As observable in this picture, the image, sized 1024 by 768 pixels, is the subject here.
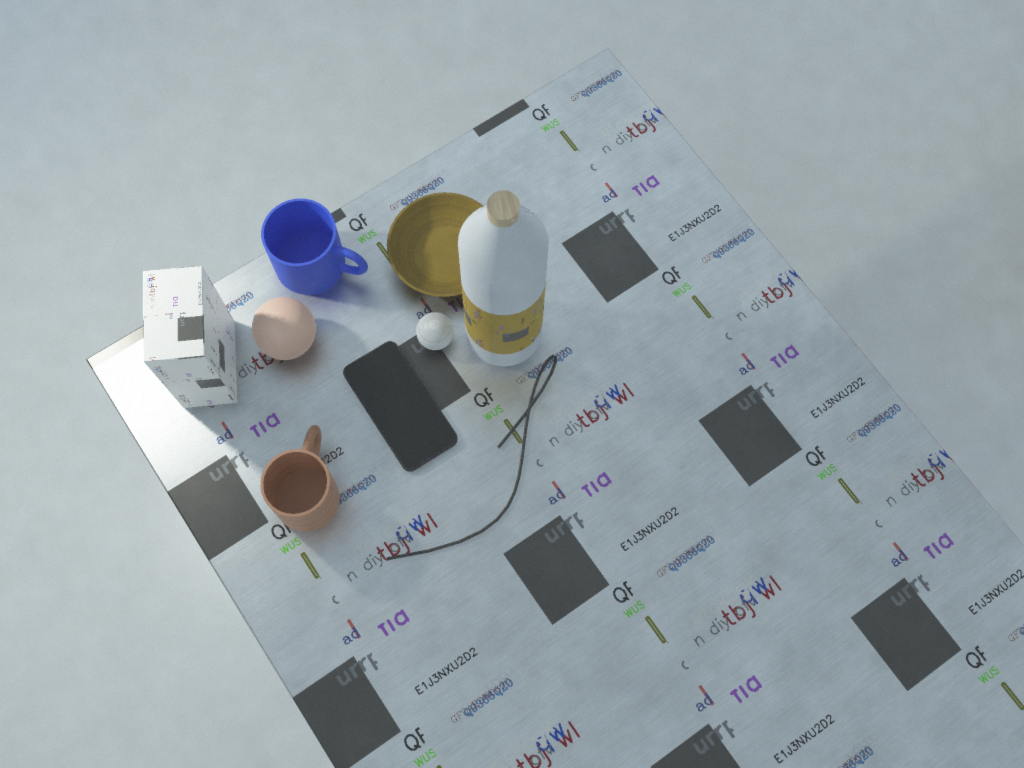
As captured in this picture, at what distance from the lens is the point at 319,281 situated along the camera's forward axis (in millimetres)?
1338

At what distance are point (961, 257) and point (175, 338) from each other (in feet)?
4.710

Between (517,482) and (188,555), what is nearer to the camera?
(517,482)

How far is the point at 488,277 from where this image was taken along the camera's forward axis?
1114 mm

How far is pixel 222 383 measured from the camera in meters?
1.257

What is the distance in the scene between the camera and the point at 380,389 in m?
1.319

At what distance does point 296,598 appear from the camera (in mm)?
1251

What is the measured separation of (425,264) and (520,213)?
0.309m

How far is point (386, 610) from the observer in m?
1.248

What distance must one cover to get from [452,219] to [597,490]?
0.366 metres

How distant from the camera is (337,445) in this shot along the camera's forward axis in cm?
130.6

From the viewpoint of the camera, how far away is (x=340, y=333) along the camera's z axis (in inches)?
53.13

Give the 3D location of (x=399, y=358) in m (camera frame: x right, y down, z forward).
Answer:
(-0.128, -0.029, 1.331)

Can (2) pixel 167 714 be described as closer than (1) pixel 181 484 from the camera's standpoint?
No

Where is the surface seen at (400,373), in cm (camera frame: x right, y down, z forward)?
(-12.6, -1.2, 132.5)

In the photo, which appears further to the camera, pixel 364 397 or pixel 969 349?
pixel 969 349

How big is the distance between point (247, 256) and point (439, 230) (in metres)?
0.759
